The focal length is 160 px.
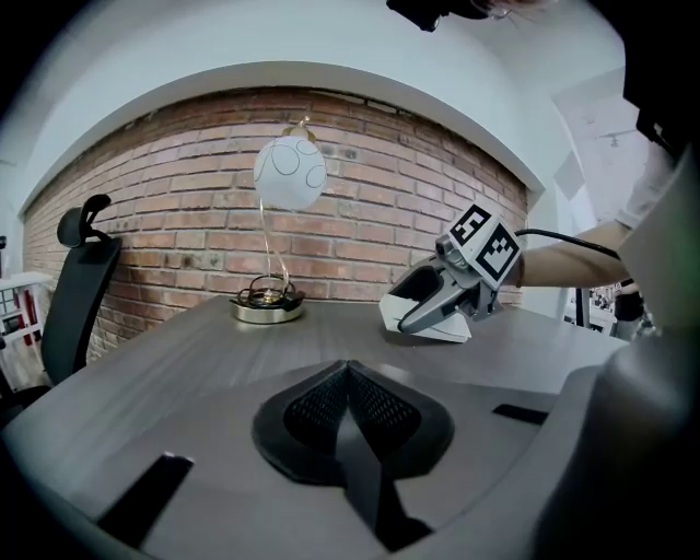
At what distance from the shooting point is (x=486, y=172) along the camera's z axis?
1.663ft

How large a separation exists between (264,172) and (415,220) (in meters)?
0.43

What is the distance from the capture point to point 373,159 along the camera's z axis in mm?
425

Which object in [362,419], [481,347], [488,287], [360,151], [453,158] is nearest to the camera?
[362,419]

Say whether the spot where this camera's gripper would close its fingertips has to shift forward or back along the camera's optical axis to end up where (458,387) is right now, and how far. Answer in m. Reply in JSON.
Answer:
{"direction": "forward", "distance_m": 0.027}

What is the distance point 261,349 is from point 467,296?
268 mm

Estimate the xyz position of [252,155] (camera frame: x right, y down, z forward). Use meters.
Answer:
(-0.266, -0.350, 0.360)

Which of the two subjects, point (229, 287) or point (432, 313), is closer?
point (432, 313)

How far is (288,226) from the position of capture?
0.41 meters

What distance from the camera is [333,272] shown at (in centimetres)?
45.4

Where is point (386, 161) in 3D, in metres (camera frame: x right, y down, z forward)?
(0.121, -0.364, 0.433)

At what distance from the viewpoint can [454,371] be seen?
0.526ft

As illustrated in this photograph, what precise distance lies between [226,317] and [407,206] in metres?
0.54

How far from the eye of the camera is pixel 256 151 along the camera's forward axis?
0.36m

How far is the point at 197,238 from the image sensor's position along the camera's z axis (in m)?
0.36

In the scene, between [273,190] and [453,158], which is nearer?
[273,190]

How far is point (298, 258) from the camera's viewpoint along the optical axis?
0.43m

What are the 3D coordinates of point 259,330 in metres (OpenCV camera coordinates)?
(-0.136, 0.079, 0.234)

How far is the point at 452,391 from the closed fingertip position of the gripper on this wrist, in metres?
0.12

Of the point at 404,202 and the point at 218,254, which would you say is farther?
the point at 404,202

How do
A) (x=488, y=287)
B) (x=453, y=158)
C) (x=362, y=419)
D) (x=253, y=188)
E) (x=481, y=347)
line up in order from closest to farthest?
(x=362, y=419) → (x=488, y=287) → (x=481, y=347) → (x=253, y=188) → (x=453, y=158)

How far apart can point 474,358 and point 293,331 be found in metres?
0.28

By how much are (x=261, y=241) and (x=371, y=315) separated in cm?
33.8

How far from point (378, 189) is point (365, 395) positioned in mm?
496

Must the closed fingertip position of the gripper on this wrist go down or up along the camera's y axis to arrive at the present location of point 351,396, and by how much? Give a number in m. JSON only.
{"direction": "down", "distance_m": 0.024}

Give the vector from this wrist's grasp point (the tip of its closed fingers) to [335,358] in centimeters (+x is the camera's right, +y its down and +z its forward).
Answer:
(-2.2, 4.3, 8.1)

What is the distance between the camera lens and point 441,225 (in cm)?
49.8
